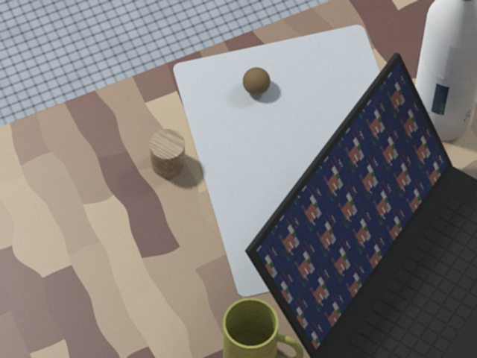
What's the camera depth reading for the point at (471, 280)? No need to be exact. Answer in a sentence.
Answer:
The point at (471, 280) is at a depth of 2.3 m.
What's the distance between the mug at (253, 330) and the laptop at (377, 237)? No need to be exact. Answer in a sentence.
Answer:
The Euclidean distance from the mug at (253, 330) to the laptop at (377, 237) measures 0.2 m.
What is the distance between the camera and the ball at (256, 80)? No need to be exact. Answer in a sentence.
Answer:
Along the camera's viewing axis, the ball at (256, 80) is 2.4 m out.
What's the distance from my viewpoint to the laptop at (377, 237)? No need to be exact. Answer in a sentence.
Answer:
The image puts the laptop at (377, 237) at a depth of 2.3 m.
I want to know how far the cylinder at (168, 153) is from the camera. No need to be exact. Answer in a sentence.
Answer:
The estimated depth of the cylinder at (168, 153) from the camera is 2.4 m.
What's the depth to the mug at (253, 330)? No need to be exact. Answer in a sentence.
Answer:
From the lens, the mug at (253, 330) is about 2.3 m away.
